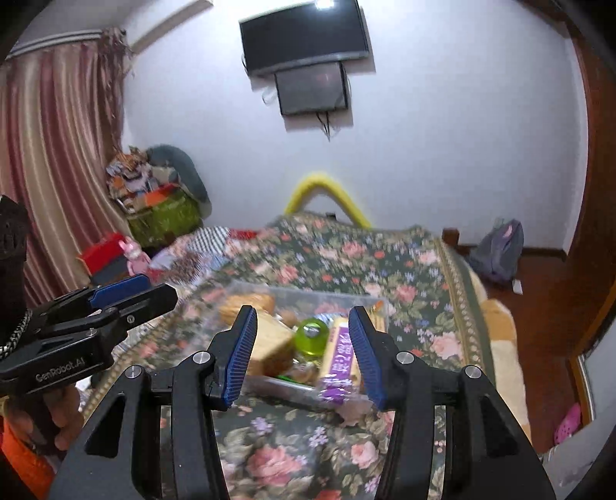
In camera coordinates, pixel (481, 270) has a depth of forty-three inches.
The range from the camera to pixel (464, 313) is fourteen inches.
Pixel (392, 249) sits twenty-four inches from the camera.
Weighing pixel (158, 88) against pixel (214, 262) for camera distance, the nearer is pixel (214, 262).
